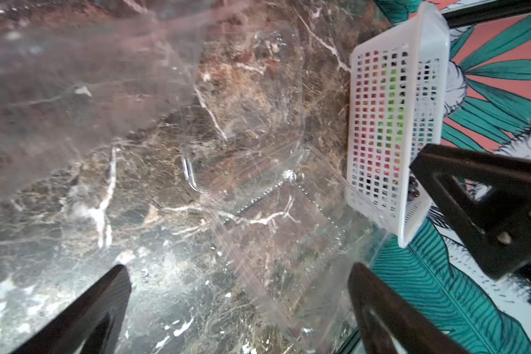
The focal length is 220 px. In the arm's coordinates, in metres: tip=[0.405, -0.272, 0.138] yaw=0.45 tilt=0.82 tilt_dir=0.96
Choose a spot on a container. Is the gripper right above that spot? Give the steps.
Container: at (32, 95)
Spot straight below the gripper: (137, 204)
Gap right in the image ≈ -0.057 m
Gap up in the image ≈ 0.077 m
Image right, in the arm's axes = (cos(yaw), sin(yaw)) = (cos(0.45), sin(0.45)) = (0.900, 0.435)
Image up, in the arm's axes = (-sin(yaw), cos(yaw)) = (-0.435, 0.900)
Move = gap right * image right + gap up * image up = -0.057 * (0.900, 0.435) + 0.077 * (-0.435, 0.900) = (-0.085, 0.045) m
New position = tip + move = (0.405, -0.272) + (-0.085, 0.045) = (0.320, -0.227) m
Distance to move = sqrt((-0.085)^2 + 0.045^2) = 0.096 m
Lined up (within 0.02 m)? 0.096 >= 0.02, so no
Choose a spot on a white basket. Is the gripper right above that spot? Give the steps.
White basket: at (407, 52)
Spot straight below the gripper: (137, 204)
Gap right in the image ≈ 0.325 m
Gap up in the image ≈ 0.149 m
Image right, in the arm's axes = (cos(yaw), sin(yaw)) = (cos(0.45), sin(0.45)) = (0.900, 0.435)
Image up, in the arm's axes = (-sin(yaw), cos(yaw)) = (-0.435, 0.900)
Move = gap right * image right + gap up * image up = 0.325 * (0.900, 0.435) + 0.149 * (-0.435, 0.900) = (0.228, 0.275) m
New position = tip + move = (0.405, -0.272) + (0.228, 0.275) = (0.633, 0.003) m
Distance to move = sqrt(0.228^2 + 0.275^2) = 0.357 m
Lined up (within 0.02 m)? 0.357 >= 0.02, so no
